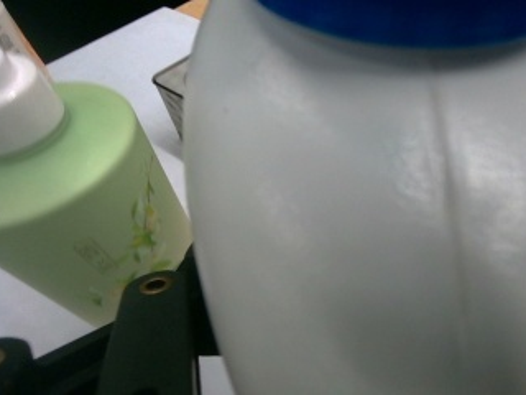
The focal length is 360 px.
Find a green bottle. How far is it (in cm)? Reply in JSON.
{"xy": [78, 221], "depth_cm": 13.0}
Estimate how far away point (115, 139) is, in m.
0.14
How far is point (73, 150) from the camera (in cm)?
13.0
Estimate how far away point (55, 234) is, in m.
0.13
